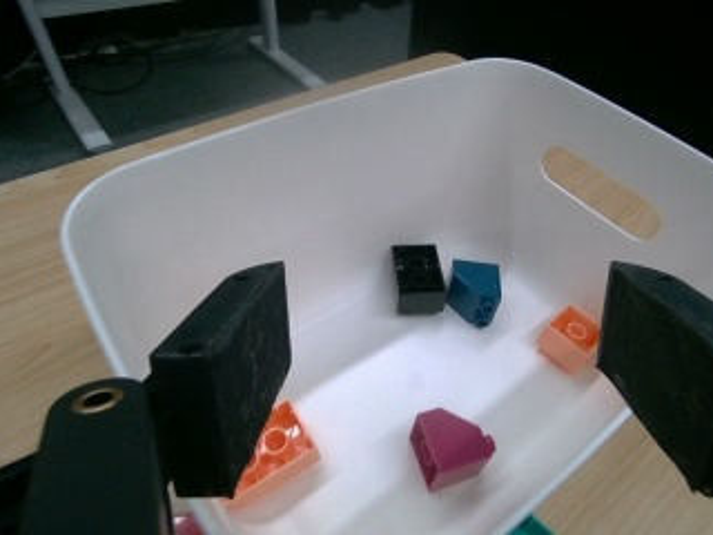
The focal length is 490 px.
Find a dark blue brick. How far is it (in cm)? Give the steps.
Pixel: (477, 293)
Opposite edges: (471, 321), (478, 264)
Apparent span = sqrt((478 - 471)^2 + (321 - 264)^2) = 57 px
True span: about 3.9 cm
Depth = focal length * true span / apparent span = 490 * 3.9 / 57 = 33.5 cm
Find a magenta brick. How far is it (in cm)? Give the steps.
Pixel: (451, 446)
Opposite edges: (439, 408), (466, 479)
Apparent span = sqrt((466 - 439)^2 + (479 - 408)^2) = 76 px
True span: about 3.7 cm
Depth = focal length * true span / apparent span = 490 * 3.7 / 76 = 23.9 cm
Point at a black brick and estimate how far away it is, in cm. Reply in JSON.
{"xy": [417, 277], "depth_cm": 32.3}
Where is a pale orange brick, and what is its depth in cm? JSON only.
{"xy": [571, 335], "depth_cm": 30.5}
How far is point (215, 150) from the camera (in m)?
0.206
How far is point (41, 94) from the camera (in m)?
1.568
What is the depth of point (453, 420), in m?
0.247
